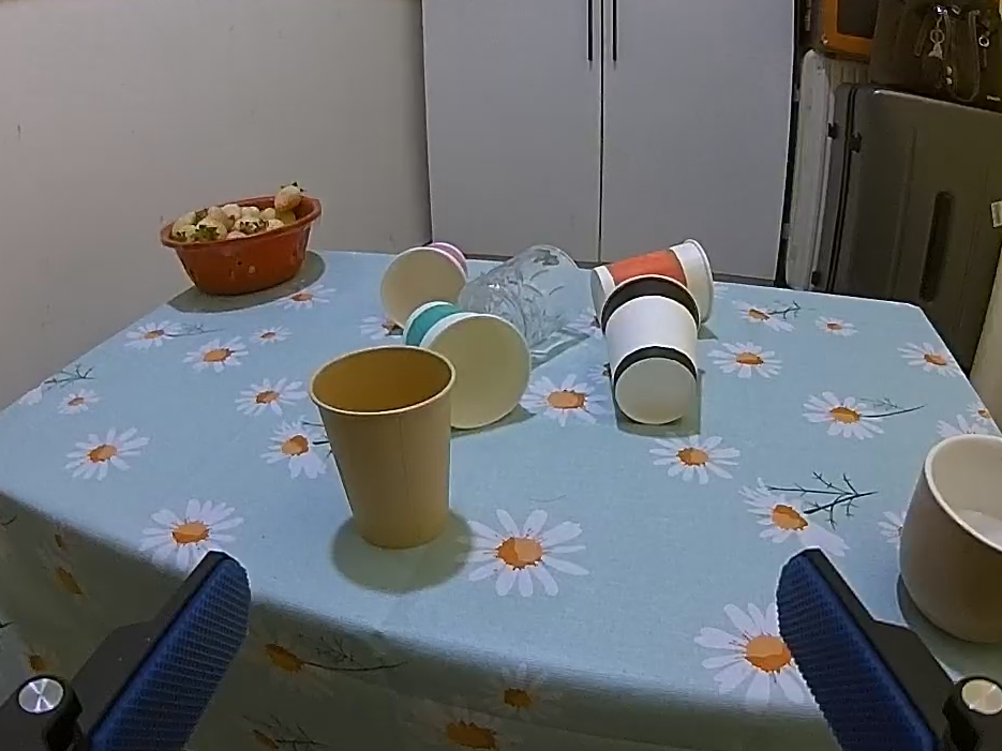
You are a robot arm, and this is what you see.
> If the camera's axes are x right, y up, z backward, what are the coordinates of the brown paper cup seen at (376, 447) relative to the camera, in millimeters?
(-60, -31, -294)
> What is the camera-relative position of the beige mug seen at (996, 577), in millimeters, with the axes x right, y up, z backward?
(206, -84, -212)
